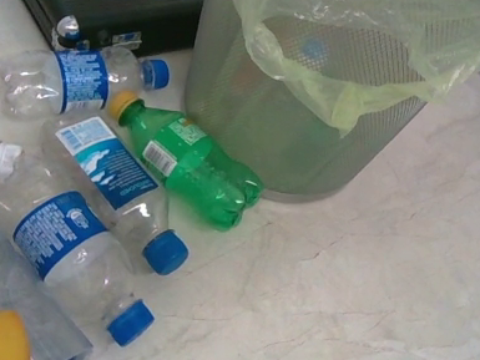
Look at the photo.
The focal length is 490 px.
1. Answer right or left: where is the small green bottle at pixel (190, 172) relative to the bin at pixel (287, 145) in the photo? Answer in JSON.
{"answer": "left"}
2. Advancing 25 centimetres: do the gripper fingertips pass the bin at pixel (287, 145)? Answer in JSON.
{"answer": false}
